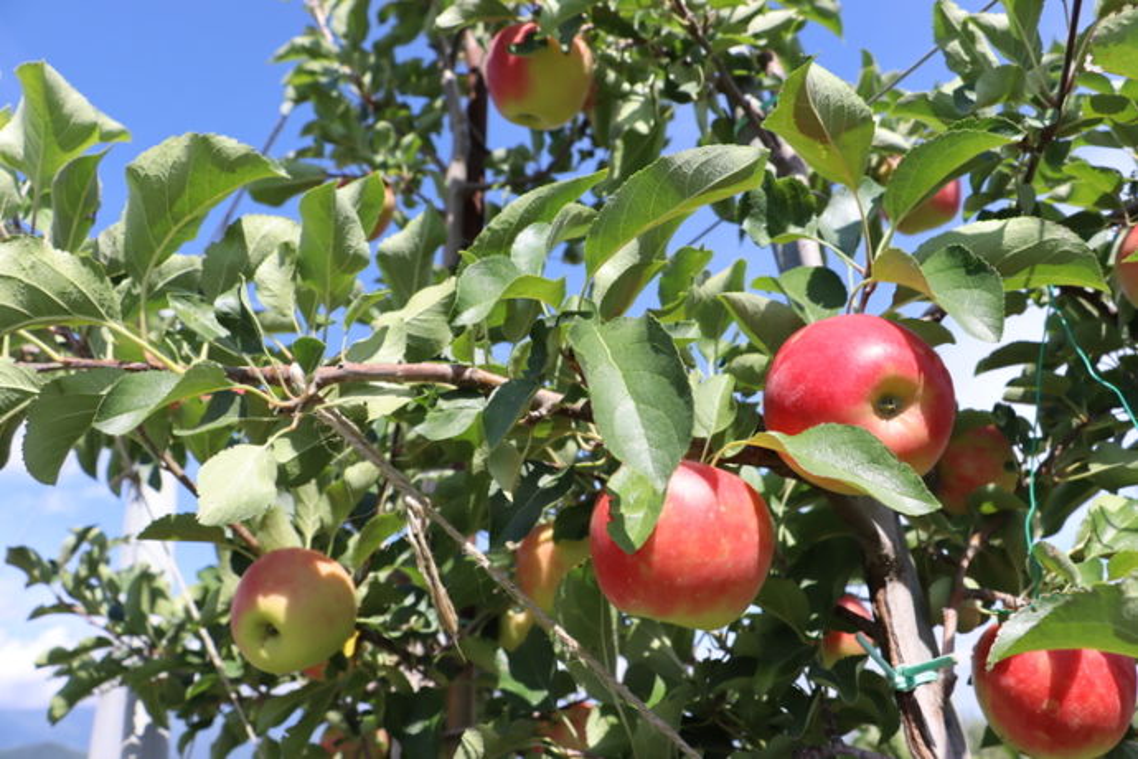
Input: How far should the jaws open to grab the apple at (863, 388)?
Output: 0.078 meters.
Input: Depth estimate for the green twist tie at (909, 670), please.
Output: 0.663 meters.
Input: At what distance from the camera does the green leaf at (855, 464) appear?
Output: 0.585 meters.
Input: Measure the green leaf at (855, 464) for me, longest side.
Output: 0.075 meters.
